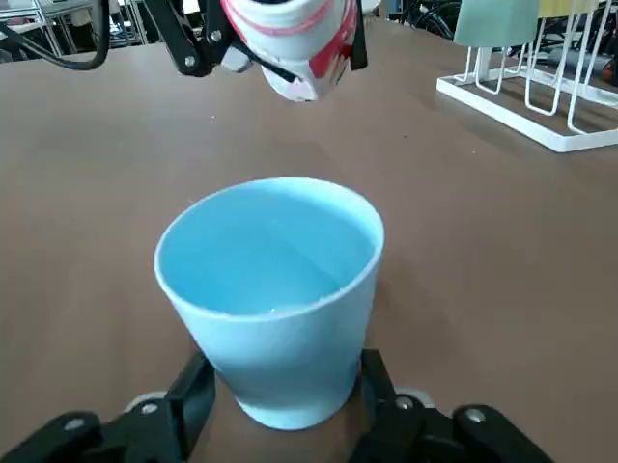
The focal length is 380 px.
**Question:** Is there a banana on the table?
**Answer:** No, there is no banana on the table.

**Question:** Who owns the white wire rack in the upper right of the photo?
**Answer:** The photo does not show who owns the white wire rack, so I cannot tell.

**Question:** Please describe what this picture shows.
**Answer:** A light blue cup stands on a brown tabletop between two black gripper fingers, while another black gripper holds a white and pinkish-red object above it and a white wire rack stands in the background.

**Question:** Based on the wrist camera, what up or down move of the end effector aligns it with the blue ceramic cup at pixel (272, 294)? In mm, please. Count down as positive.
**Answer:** -22

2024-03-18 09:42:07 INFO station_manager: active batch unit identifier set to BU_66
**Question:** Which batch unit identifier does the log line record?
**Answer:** The log line records the batch unit identifier BU_66.

